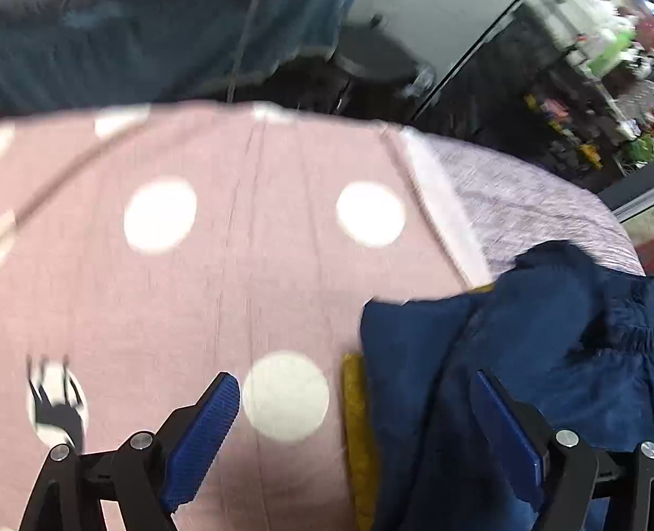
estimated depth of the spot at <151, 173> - 10 in
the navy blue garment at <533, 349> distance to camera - 6 in
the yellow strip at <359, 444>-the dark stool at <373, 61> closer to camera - the yellow strip
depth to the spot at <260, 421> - 7 in
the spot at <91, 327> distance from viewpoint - 7 in
